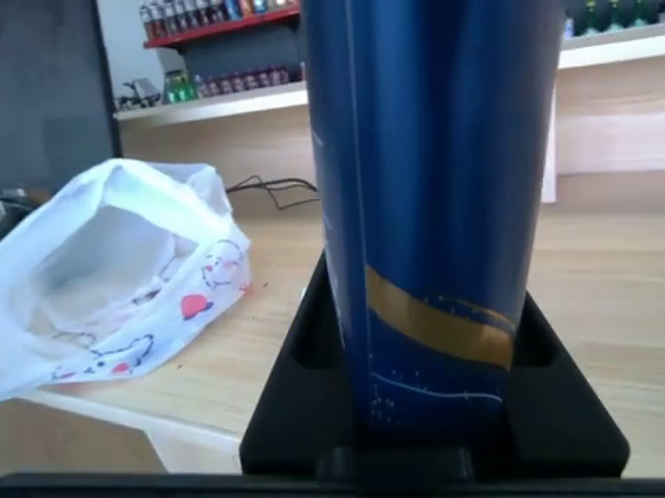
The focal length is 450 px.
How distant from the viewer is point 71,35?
65.8 cm

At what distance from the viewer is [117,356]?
1.440ft

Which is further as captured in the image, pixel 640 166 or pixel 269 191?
pixel 269 191

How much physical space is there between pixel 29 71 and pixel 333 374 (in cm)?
84.8

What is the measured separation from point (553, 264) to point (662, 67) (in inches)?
12.26

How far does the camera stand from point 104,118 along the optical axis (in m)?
0.66

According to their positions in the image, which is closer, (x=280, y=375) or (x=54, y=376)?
(x=280, y=375)

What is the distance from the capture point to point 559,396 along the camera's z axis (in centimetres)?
6.9

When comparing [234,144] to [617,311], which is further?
[234,144]

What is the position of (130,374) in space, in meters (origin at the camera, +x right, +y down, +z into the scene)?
(-0.181, 0.114, 0.433)

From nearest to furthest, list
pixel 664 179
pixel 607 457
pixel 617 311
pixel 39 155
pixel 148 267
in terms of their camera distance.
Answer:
pixel 607 457 < pixel 617 311 < pixel 664 179 < pixel 148 267 < pixel 39 155

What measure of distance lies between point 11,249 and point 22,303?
0.07 metres

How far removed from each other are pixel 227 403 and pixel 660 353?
32.4 cm

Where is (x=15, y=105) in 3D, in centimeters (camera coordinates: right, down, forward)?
(-50.2, -23.0, 78.1)

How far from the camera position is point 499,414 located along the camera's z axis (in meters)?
0.07

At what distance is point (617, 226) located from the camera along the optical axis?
1.533 ft

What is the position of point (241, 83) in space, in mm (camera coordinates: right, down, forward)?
(-516, -959, 2708)

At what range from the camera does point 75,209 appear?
59.9 centimetres

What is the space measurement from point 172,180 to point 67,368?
235 mm

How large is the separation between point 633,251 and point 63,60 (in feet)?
2.52

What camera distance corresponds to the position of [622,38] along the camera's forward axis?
46.0 cm

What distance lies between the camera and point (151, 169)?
0.57 m

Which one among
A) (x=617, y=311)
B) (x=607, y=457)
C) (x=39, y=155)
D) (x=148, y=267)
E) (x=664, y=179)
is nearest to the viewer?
(x=607, y=457)
